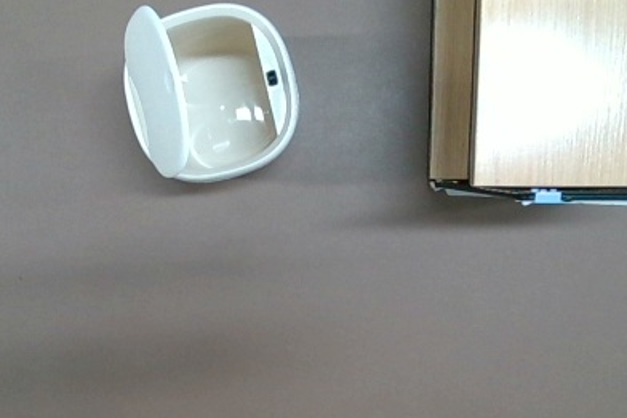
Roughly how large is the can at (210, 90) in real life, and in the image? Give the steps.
Physical span ≈ 13.4 cm
Edges: (209, 5), (213, 181)
Span in pixels = √((213 − 209)² + (181 − 5)²) = 176 px
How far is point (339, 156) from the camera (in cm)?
61.6
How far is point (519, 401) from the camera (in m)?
0.646
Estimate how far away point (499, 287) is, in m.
0.630
